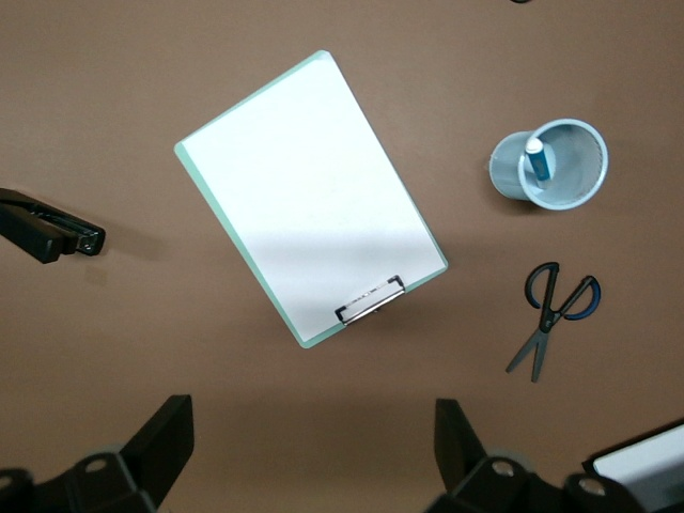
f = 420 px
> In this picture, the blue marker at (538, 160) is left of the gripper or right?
right
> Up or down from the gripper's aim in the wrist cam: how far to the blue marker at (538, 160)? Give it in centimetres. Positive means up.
12.8
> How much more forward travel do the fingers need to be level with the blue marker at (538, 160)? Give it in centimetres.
26.8
